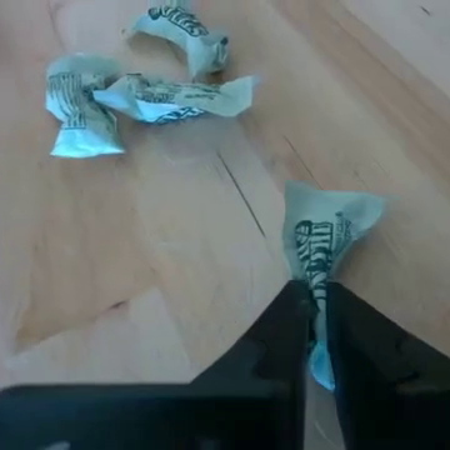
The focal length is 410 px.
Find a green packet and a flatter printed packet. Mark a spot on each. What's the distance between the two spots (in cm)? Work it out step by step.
Green packet: pixel (331, 216), depth: about 11.6 cm
Flatter printed packet: pixel (159, 101), depth: about 13.6 cm
Difference in the image plane: about 6.8 cm
Depth difference = 13.6 - 11.6 = 2.0 cm
Distance = sqrt(difference in the image plane^2 + depth difference^2) = sqrt(6.8^2 + 2.0^2) = 7.1 cm
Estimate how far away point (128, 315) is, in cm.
11.3
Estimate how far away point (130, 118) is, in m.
0.147
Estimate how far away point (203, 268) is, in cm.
11.9
